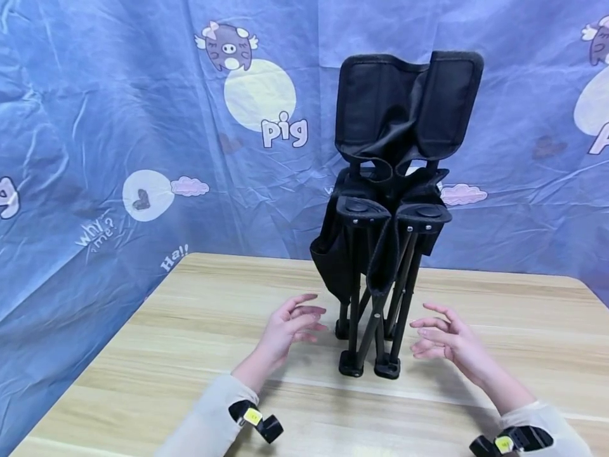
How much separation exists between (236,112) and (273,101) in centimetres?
7.6

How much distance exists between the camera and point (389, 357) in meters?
0.511

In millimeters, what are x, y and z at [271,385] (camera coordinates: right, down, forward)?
(-56, 294, 497)

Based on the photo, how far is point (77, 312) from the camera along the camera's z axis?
0.530 metres

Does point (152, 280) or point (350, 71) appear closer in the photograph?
point (350, 71)

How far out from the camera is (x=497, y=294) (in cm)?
61.0

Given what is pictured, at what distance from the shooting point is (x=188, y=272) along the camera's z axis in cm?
75.2

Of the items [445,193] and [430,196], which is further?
[445,193]

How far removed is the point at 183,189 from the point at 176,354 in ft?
1.315

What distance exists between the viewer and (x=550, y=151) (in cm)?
54.3

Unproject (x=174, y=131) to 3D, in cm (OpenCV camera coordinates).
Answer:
(-27.1, -22.5, 61.3)

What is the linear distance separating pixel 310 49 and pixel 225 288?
57.5cm

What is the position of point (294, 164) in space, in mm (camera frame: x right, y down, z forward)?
(-22, -156, 650)

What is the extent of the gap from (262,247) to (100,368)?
0.431 metres

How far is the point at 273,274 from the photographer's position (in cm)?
73.8

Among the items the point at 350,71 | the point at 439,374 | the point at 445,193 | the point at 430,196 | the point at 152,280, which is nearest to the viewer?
the point at 350,71

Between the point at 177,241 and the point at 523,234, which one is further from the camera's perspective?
the point at 177,241

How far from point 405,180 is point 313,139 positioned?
30.4 centimetres

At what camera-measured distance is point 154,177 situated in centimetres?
67.0

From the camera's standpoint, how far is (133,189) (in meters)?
0.633

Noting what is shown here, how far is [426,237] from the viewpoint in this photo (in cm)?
36.4

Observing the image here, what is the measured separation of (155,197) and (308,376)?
53.8cm

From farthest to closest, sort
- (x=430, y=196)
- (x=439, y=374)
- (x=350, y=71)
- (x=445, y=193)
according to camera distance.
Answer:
(x=445, y=193), (x=439, y=374), (x=430, y=196), (x=350, y=71)
